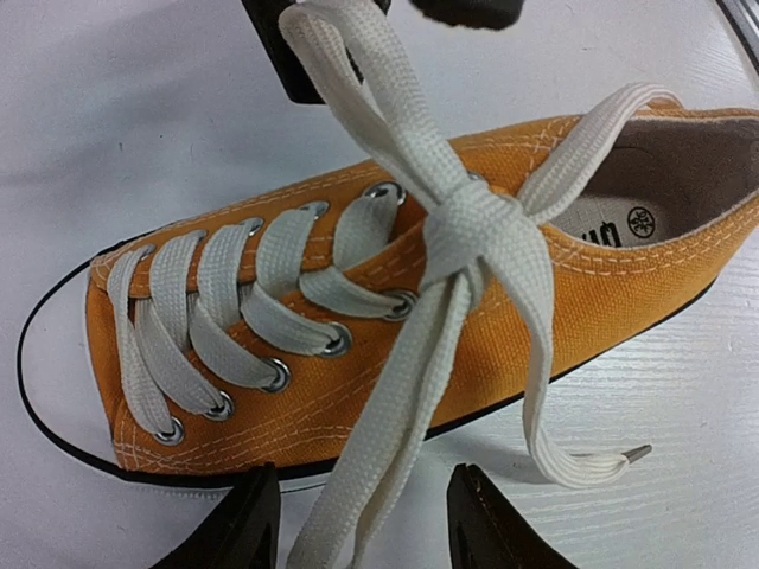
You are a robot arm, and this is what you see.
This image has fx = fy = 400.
If you want to line up with the knot, is it a left or a right move?
Answer: My answer: right.
closest to fingertips? the shoe / the white toe cap
Answer: My pick is the shoe.
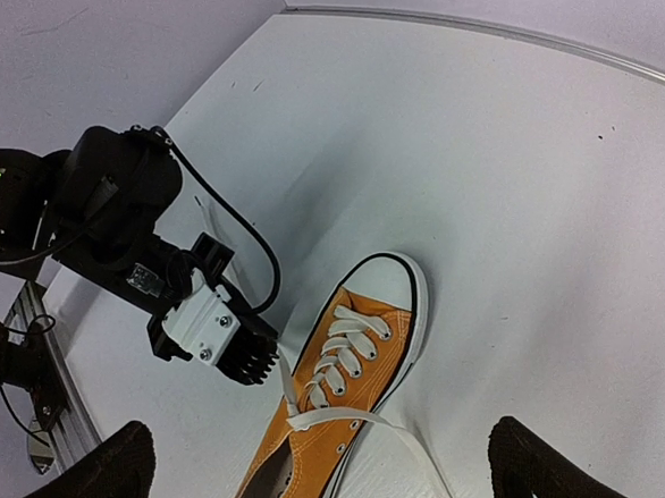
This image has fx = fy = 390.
If you want to line up with the shoe, is it a left or a right move?
Answer: My answer: right.
